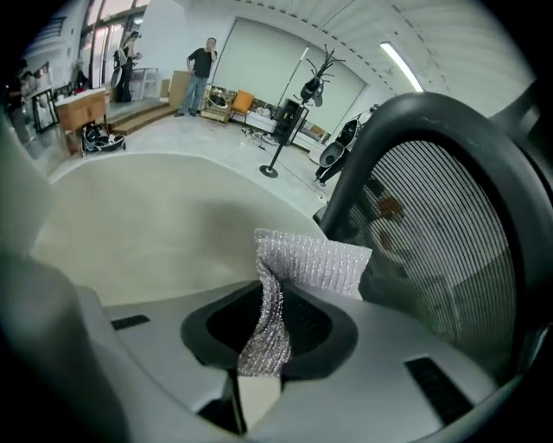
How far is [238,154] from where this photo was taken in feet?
6.240

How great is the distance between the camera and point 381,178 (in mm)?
97

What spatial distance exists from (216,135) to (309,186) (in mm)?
1930

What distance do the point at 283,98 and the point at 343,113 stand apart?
1641 millimetres

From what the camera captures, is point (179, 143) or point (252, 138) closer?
point (179, 143)

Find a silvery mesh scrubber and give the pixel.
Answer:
(289, 277)

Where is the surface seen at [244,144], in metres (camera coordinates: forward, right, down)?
(2.206, -0.565, -1.373)

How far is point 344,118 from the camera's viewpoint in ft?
9.145

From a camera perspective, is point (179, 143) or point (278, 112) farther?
point (278, 112)

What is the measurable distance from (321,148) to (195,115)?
10.601ft

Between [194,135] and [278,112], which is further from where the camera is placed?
[278,112]

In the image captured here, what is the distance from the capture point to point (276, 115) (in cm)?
272.5

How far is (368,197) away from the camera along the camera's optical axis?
115 millimetres

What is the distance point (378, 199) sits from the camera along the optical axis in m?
0.107

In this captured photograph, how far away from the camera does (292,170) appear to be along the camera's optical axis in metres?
2.302

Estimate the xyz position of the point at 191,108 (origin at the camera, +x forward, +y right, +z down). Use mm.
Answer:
(2131, -1906, -2484)

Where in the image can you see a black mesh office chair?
(441, 226)

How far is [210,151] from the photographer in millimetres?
1658

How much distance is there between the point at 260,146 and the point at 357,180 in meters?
2.665
